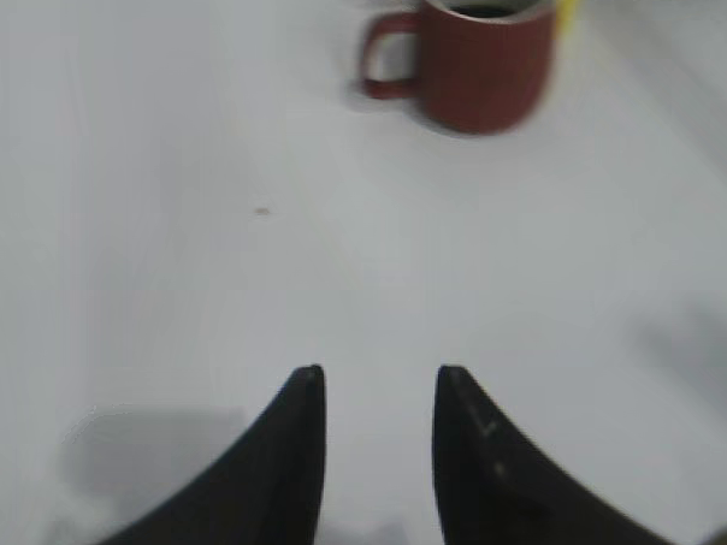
How far off is pixel (311,337) from whoever took this picture?
Answer: 0.302 metres
Which has more distance from the camera: pixel (496,218) or pixel (656,487)?
Answer: pixel (496,218)
Of pixel (344,96) and pixel (147,360), which is a longer way from the camera?
Answer: pixel (344,96)
Checking: how far is pixel (509,28) from my camera right now?
Answer: 0.304 metres
